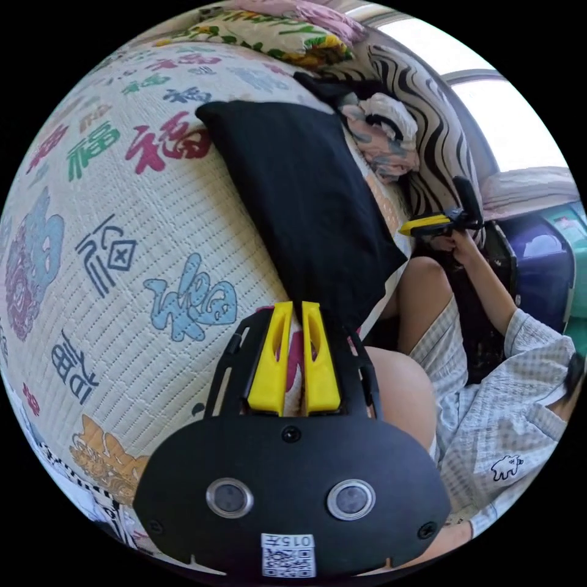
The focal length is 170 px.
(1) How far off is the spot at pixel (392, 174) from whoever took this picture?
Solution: It's 429 mm away.
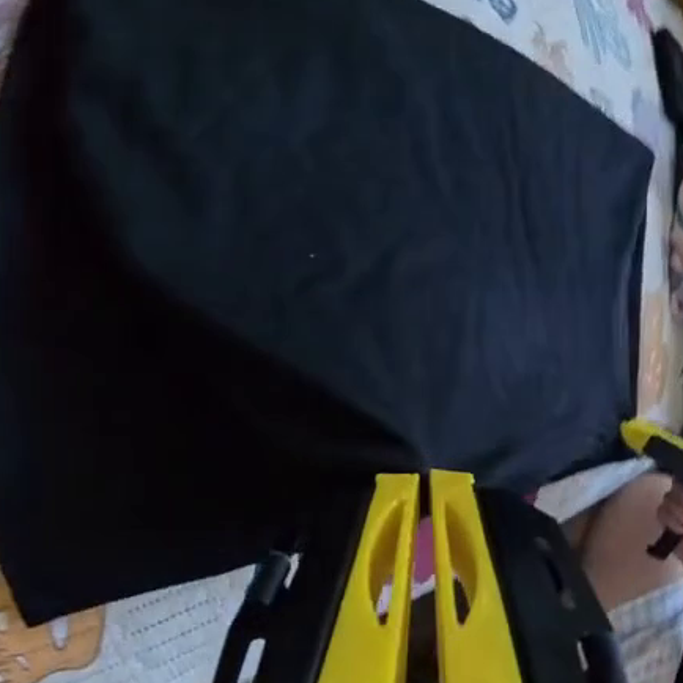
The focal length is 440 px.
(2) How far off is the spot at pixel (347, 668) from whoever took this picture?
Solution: It's 61 mm away.
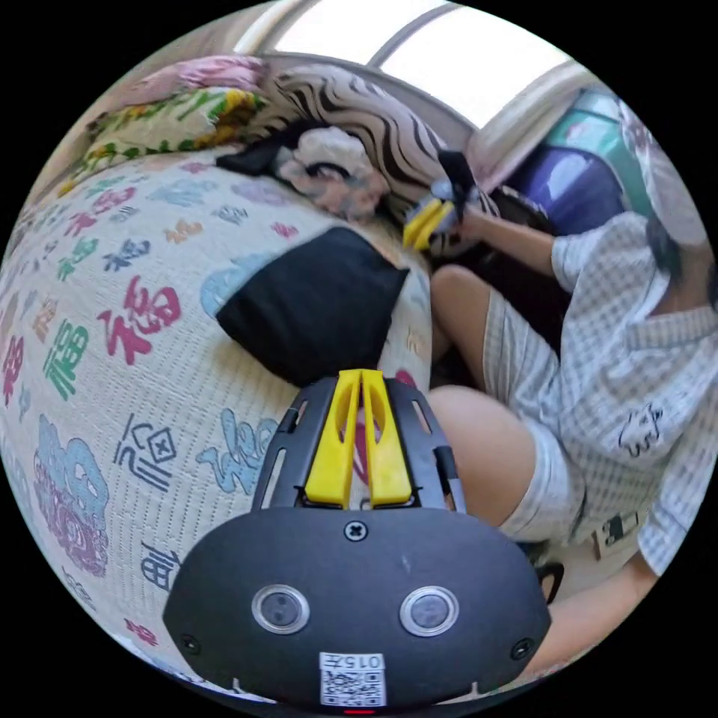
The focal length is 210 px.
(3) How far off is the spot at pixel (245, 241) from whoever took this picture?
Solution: It's 317 mm away.
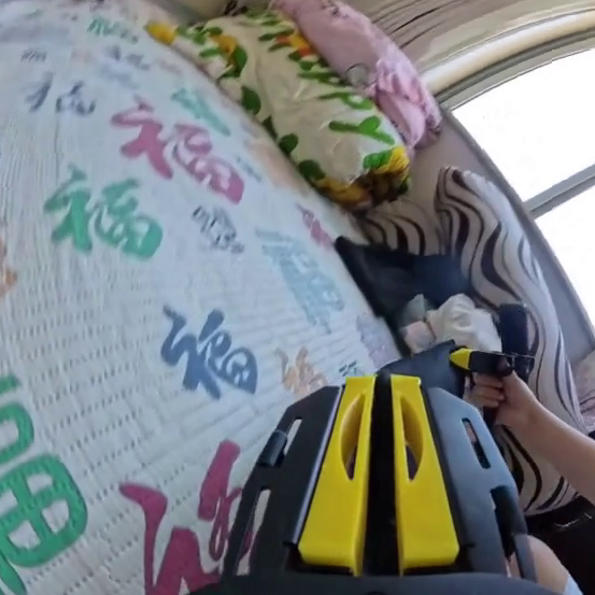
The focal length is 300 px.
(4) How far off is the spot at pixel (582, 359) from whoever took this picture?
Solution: It's 941 mm away.
